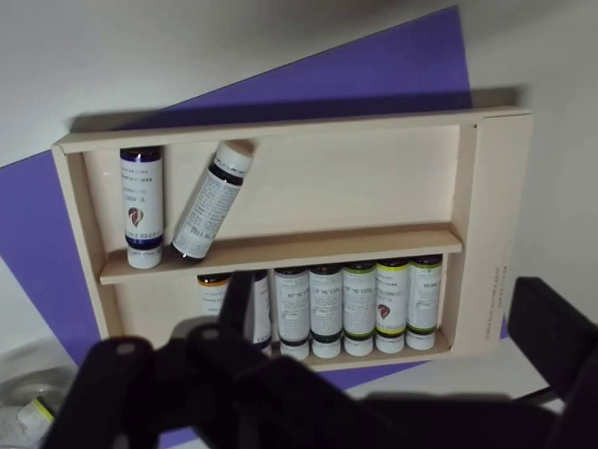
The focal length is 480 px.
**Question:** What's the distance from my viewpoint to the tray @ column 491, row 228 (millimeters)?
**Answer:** 321 mm

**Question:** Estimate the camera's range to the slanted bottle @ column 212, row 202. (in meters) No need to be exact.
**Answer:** 0.30 m

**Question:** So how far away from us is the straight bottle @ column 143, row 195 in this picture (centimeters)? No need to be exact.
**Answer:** 29 cm

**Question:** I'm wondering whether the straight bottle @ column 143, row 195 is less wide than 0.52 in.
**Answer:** No

